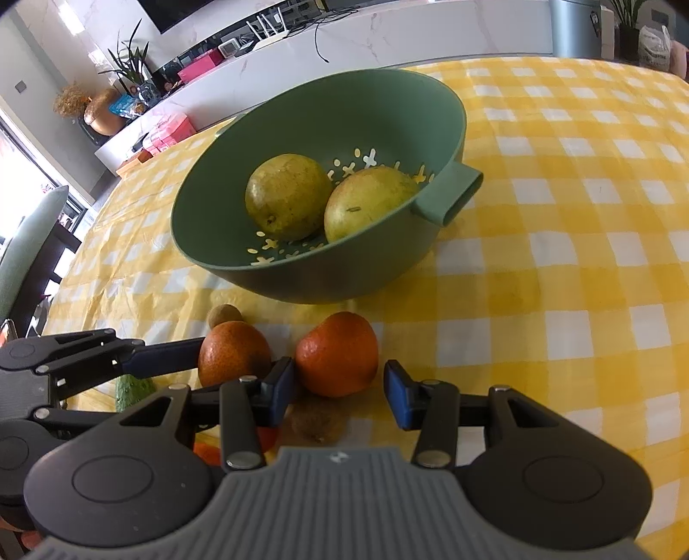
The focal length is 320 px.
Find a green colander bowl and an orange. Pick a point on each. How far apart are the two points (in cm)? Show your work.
Green colander bowl: pixel (352, 121), depth ≈ 24.9 cm
Orange: pixel (336, 358), depth ≈ 13.5 cm
Offset across the image ≈ 17.3 cm
Depth offset = 24.9 - 13.5 = 11.4 cm
Total distance = √(offset across the image² + depth offset²) = √(17.3² + 11.4²) = 20.7 cm
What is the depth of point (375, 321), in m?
0.194
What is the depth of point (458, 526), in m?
0.037
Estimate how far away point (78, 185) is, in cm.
186.6
